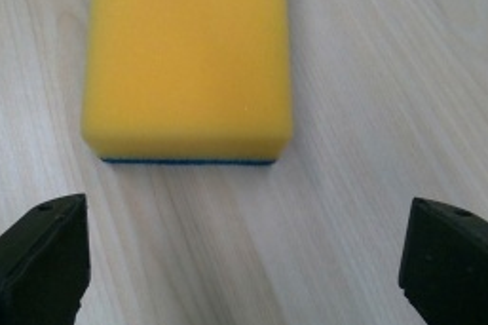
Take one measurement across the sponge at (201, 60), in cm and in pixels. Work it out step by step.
Real size ~ 6.8 cm
Edges: (88, 60), (289, 60)
Apparent size = 289 - 88 = 201 px
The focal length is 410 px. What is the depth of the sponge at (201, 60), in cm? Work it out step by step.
Distance = focal length * real size / apparent size = 410 * 6.8 / 201 = 13.9 cm
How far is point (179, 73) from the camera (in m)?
0.138
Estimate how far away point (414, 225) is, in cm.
8.5
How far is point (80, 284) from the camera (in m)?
0.086
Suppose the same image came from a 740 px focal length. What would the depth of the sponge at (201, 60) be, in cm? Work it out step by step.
Distance = focal length * real size / apparent size = 740 * 6.8 / 201 = 25.0 cm
